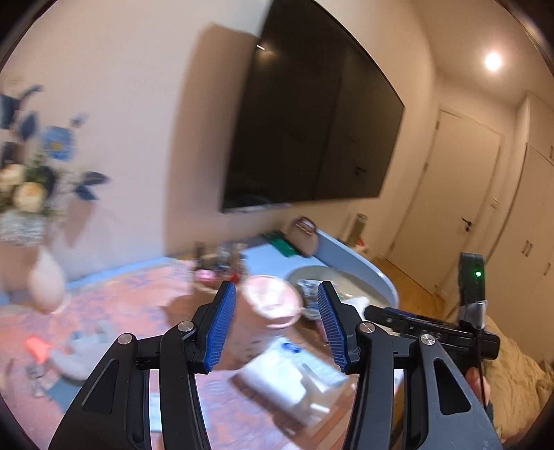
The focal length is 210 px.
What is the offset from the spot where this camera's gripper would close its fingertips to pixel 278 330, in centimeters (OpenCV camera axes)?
(0.5, 8.7, 11.2)

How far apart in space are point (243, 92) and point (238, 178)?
0.17 metres

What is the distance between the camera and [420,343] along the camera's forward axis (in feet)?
0.20

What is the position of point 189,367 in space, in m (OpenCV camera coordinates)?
(-0.030, 0.049, 0.061)

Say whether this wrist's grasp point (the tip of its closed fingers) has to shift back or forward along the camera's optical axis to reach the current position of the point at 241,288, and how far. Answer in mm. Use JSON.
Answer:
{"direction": "forward", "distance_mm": 131}

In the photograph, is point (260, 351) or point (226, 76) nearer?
point (260, 351)

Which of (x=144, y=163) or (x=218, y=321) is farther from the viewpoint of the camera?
(x=144, y=163)

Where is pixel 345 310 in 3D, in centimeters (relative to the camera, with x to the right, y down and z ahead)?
(3.3, 3.7, 9.0)

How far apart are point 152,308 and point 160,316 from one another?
0.02m

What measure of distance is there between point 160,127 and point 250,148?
0.612ft

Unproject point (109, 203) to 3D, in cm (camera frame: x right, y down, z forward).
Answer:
(-33.0, -5.5, 33.0)

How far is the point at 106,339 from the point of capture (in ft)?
0.79

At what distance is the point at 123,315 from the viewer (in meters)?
0.30

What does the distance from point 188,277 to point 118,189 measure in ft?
0.79

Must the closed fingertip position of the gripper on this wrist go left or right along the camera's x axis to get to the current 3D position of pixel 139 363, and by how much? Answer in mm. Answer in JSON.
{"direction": "left", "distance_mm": 53}

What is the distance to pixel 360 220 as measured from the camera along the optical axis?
1113 millimetres

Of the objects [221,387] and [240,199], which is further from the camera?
[240,199]

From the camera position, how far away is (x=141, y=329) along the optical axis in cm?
28.9

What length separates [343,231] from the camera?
1238 millimetres

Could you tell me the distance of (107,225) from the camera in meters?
0.34

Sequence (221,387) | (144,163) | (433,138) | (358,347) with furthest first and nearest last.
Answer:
(433,138) → (144,163) → (221,387) → (358,347)

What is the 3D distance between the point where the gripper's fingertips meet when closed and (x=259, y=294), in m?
0.14

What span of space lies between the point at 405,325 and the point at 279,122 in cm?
41.6

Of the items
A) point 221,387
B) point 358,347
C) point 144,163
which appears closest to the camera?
point 358,347

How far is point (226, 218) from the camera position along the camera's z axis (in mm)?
575

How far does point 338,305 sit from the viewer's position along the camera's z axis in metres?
0.09

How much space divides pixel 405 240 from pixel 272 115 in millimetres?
2451
